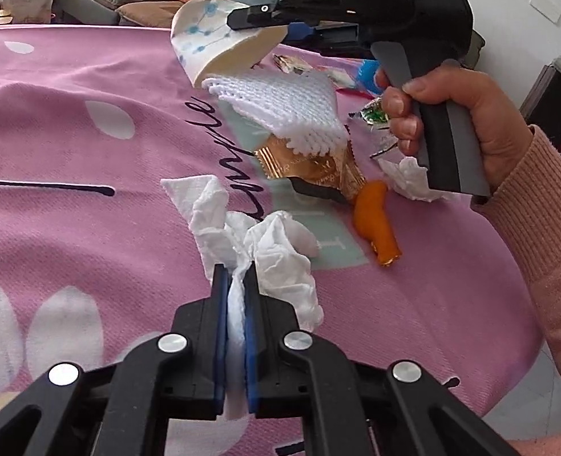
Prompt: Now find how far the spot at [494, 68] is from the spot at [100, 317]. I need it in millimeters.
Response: 1888

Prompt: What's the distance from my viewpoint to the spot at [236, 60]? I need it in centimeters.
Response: 25.6

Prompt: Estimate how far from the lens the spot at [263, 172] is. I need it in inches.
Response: 9.2

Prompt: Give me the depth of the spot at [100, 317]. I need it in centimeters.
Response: 12.7

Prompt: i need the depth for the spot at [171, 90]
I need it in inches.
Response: 10.2

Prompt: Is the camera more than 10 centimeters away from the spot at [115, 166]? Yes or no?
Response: Yes.

